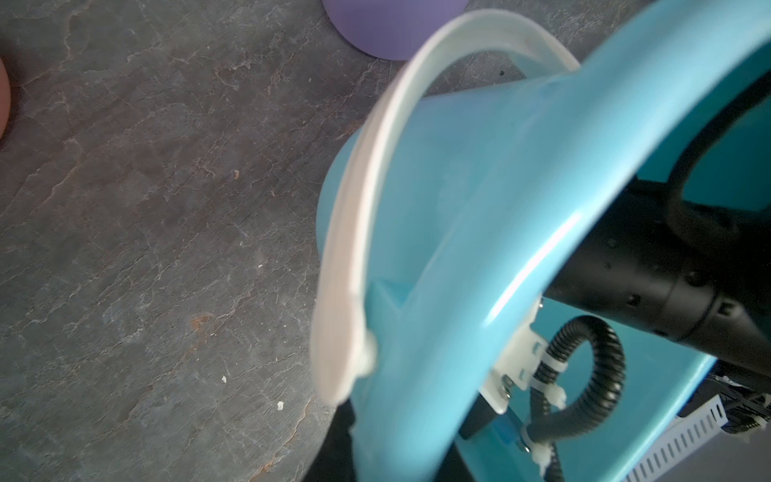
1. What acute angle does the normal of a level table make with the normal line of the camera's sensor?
8°
